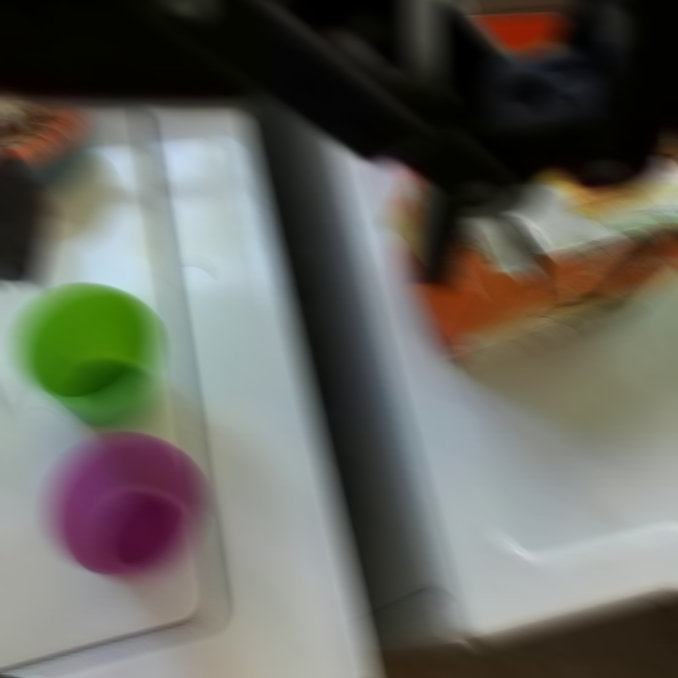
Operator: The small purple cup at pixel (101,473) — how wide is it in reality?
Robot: 8.7 cm or so.
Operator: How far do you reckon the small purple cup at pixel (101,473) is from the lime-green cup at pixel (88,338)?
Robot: My estimate is 9.4 cm.
